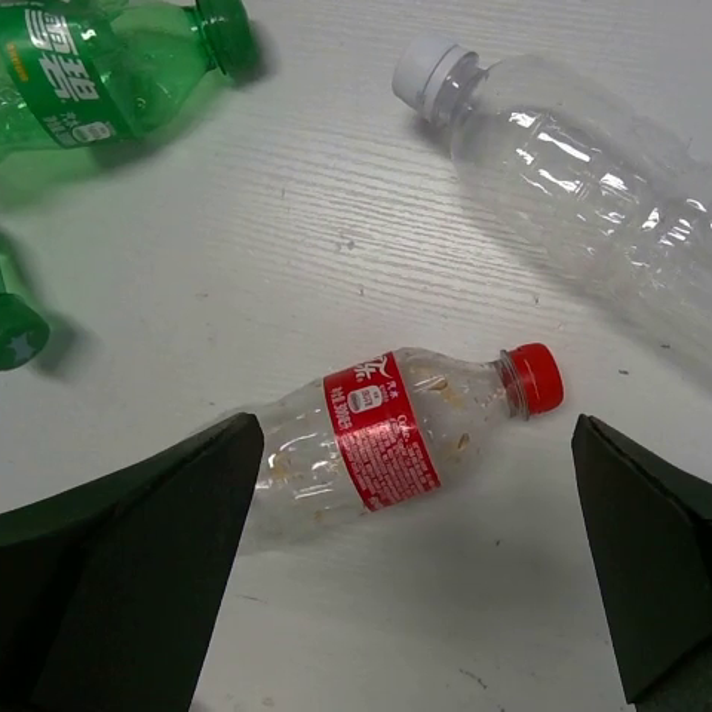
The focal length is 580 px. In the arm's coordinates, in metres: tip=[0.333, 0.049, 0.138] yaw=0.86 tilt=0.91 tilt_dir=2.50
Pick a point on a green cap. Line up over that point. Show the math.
Green cap: pixel (6, 333)
Where the gripper would land: (440, 411)
Gap right in the image ≈ -0.188 m
Gap up in the image ≈ 0.030 m
Image right, in the arm's axes = (cos(yaw), sin(yaw)) = (cos(0.86), sin(0.86)) = (0.652, 0.758)
Image up, in the arm's axes = (-sin(yaw), cos(yaw)) = (-0.758, 0.652)
Move = gap right · image right + gap up · image up = -0.188 · (0.652, 0.758) + 0.030 · (-0.758, 0.652) = (-0.145, -0.123) m
New position = tip + move = (0.333, 0.049) + (-0.145, -0.123) = (0.188, -0.074) m
Distance to move = √((-0.145)² + (-0.123)²) = 0.190 m
Lined up before moving (within 0.02 m)? 0.190 ≥ 0.02, so no
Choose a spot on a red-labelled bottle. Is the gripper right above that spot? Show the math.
Red-labelled bottle: pixel (386, 430)
Where the gripper would land: (440, 411)
Gap right in the image ≈ -0.020 m
Gap up in the image ≈ -0.008 m
Image right, in the arm's axes = (cos(yaw), sin(yaw)) = (cos(0.86), sin(0.86)) = (0.652, 0.758)
Image up, in the arm's axes = (-sin(yaw), cos(yaw)) = (-0.758, 0.652)
Move = gap right · image right + gap up · image up = -0.020 · (0.652, 0.758) + (-0.008) · (-0.758, 0.652) = (-0.007, -0.020) m
New position = tip + move = (0.333, 0.049) + (-0.007, -0.020) = (0.326, 0.029) m
Distance to move = √((-0.007)² + (-0.020)²) = 0.021 m
Lined up (within 0.02 m)? 0.021 ≥ 0.02, so no
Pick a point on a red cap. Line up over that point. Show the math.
Red cap: pixel (534, 364)
Where the gripper would land: (440, 411)
Gap right in the image ≈ 0.037 m
Gap up in the image ≈ 0.019 m
Image right, in the arm's axes = (cos(yaw), sin(yaw)) = (cos(0.86), sin(0.86)) = (0.652, 0.758)
Image up, in the arm's axes = (-sin(yaw), cos(yaw)) = (-0.758, 0.652)
Move = gap right · image right + gap up · image up = 0.037 · (0.652, 0.758) + 0.019 · (-0.758, 0.652) = (0.010, 0.040) m
New position = tip + move = (0.333, 0.049) + (0.010, 0.040) = (0.343, 0.089) m
Distance to move = √(0.010² + 0.040²) = 0.041 m
Lined up before moving (within 0.02 m)? 0.041 ≥ 0.02, so no
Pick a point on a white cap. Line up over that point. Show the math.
White cap: pixel (422, 70)
Where the gripper would land: (440, 411)
Gap right in the image ≈ -0.008 m
Gap up in the image ≈ 0.134 m
Image right, in the arm's axes = (cos(yaw), sin(yaw)) = (cos(0.86), sin(0.86)) = (0.652, 0.758)
Image up, in the arm's axes = (-sin(yaw), cos(yaw)) = (-0.758, 0.652)
Move = gap right · image right + gap up · image up = -0.008 · (0.652, 0.758) + 0.134 · (-0.758, 0.652) = (-0.107, 0.081) m
New position = tip + move = (0.333, 0.049) + (-0.107, 0.081) = (0.226, 0.130) m
Distance to move = √((-0.107)² + 0.081²) = 0.134 m
Lined up before moving (within 0.02 m)? 0.134 ≥ 0.02, so no
